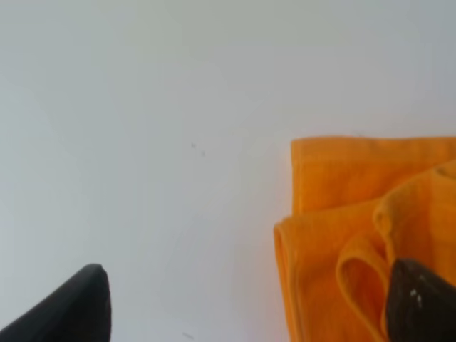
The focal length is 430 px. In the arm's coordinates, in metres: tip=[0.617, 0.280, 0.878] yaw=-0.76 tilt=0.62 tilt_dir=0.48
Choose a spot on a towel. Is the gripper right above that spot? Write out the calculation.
Towel: at (342, 236)
Going straight down, the gripper lands at: (180, 265)
Gap right in the image ≈ 0.085 m
Gap up in the image ≈ 0.016 m
Image right, in the arm's axes = (cos(yaw), sin(yaw)) = (cos(-0.76), sin(-0.76)) = (0.725, -0.689)
Image up, in the arm's axes = (-sin(yaw), cos(yaw)) = (0.689, 0.725)
Move = gap right × image right + gap up × image up = 0.085 × (0.725, -0.689) + 0.016 × (0.689, 0.725) = (0.073, -0.047) m
New position = tip + move = (0.617, 0.280) + (0.073, -0.047) = (0.690, 0.233) m
Distance to move = √(0.073² + (-0.047)²) = 0.087 m
Lined up (within 0.02 m)? 0.087 ≥ 0.02, so no
